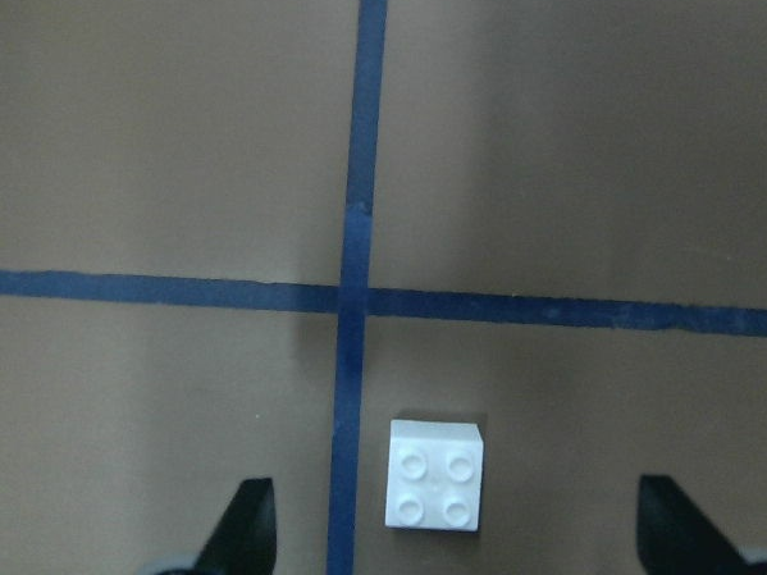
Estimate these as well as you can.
* **the block seen at column 437, row 459 sideways correction:** 0.5cm to the left.
* **forward gap from the fingertips along the gripper's pointing direction to the block seen at column 437, row 459:** 2.3cm.
